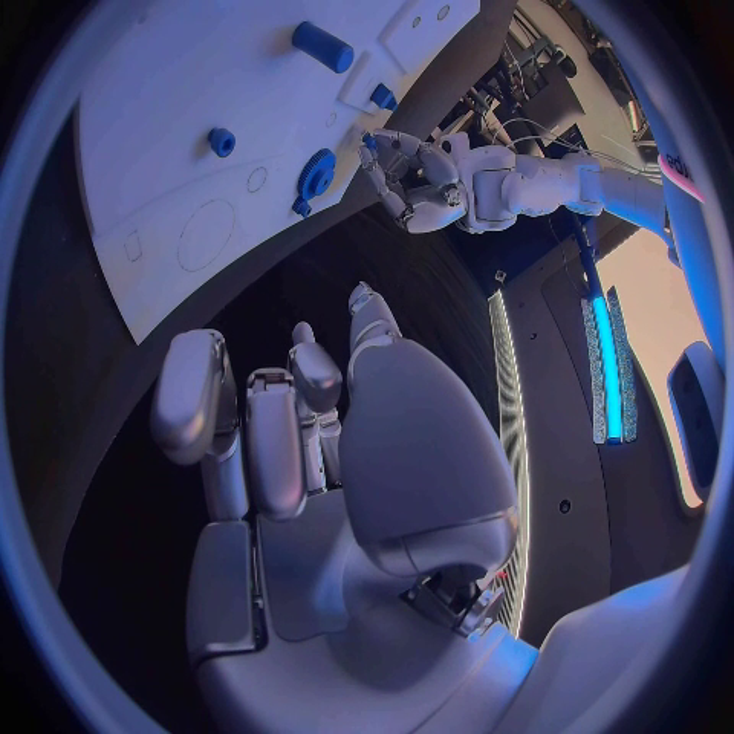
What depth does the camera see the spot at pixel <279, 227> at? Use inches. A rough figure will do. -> about 10 in
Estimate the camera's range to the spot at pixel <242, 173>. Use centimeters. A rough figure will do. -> about 13 cm
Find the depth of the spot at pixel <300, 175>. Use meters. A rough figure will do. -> about 0.20 m
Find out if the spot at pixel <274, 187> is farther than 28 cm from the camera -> no
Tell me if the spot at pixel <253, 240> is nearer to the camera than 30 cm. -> yes
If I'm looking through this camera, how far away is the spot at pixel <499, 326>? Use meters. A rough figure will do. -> about 2.66 m
